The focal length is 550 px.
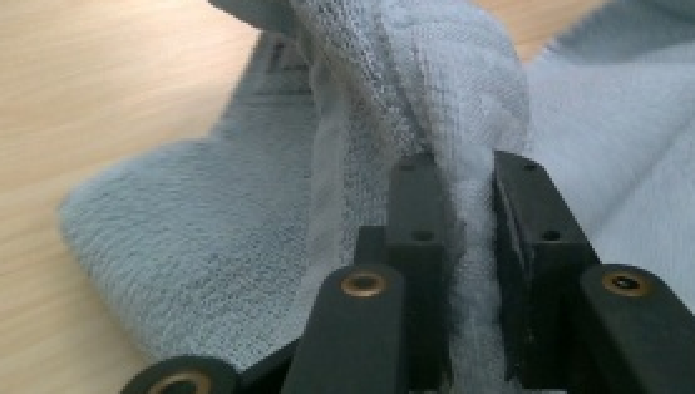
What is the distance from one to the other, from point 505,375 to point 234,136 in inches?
5.84

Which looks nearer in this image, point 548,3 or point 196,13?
point 196,13

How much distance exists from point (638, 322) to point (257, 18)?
16.4 centimetres

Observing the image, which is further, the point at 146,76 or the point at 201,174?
the point at 146,76

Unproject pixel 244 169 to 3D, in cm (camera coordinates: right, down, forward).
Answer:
(-3.7, -1.0, 20.5)

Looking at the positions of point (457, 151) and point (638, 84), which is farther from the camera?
point (638, 84)

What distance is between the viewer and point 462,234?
0.351 ft

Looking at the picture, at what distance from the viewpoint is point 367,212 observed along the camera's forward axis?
0.531 ft

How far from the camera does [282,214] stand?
195mm

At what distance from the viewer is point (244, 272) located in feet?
0.595

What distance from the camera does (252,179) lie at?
20.2cm

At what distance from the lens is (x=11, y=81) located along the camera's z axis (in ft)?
0.812

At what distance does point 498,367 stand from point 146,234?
0.129m

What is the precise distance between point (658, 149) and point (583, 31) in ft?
0.306

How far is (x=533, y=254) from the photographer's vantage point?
79 mm

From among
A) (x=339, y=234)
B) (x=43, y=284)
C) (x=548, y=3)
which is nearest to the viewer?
(x=339, y=234)

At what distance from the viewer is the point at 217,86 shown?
262mm

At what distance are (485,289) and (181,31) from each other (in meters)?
0.237

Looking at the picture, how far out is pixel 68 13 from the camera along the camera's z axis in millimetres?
281

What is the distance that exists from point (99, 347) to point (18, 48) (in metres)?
0.155

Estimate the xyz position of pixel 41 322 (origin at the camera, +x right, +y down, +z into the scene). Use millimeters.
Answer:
(-95, 39, 186)

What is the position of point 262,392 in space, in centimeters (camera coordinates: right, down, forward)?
(-1.0, 2.4, 7.1)

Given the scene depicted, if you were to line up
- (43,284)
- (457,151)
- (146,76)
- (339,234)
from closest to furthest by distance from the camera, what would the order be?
(457,151), (339,234), (43,284), (146,76)
